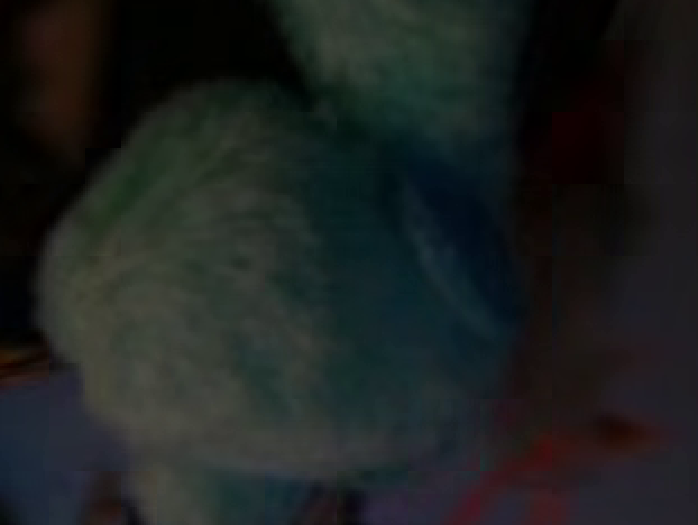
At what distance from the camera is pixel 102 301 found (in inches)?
2.50

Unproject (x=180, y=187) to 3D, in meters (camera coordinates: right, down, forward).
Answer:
(-0.012, -0.005, 0.064)

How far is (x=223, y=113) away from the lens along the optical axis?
66 millimetres

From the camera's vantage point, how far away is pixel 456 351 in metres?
0.064

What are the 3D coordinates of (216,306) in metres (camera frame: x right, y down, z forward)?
(-0.009, 0.003, 0.059)

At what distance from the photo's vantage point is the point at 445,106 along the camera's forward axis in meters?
0.063

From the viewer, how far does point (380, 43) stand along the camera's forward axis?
0.063 meters

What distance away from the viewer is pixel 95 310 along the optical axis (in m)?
0.064

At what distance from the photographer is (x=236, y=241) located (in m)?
0.060

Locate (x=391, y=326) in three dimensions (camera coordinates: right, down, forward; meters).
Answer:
(0.003, 0.004, 0.061)

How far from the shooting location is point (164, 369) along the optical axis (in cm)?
6.1

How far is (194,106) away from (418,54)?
17 millimetres

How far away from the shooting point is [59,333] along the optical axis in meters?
0.068
